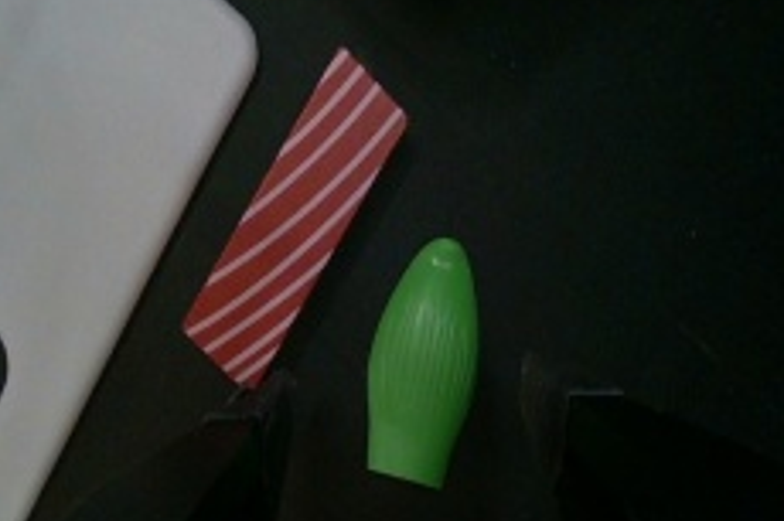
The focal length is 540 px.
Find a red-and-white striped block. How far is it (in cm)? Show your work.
Location: (301, 216)
Edges: (255, 196), (335, 241)
Apparent span = √((335 - 255)² + (241 - 196)²) = 92 px
Real span ≈ 2.5 cm
Distance = focal length × real span / apparent span = 540 × 2.5 / 92 = 14.7 cm
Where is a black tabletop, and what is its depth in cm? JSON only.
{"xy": [659, 97], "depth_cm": 16.9}
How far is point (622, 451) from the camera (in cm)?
9.5
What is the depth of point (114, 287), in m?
0.158
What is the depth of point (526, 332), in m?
0.170
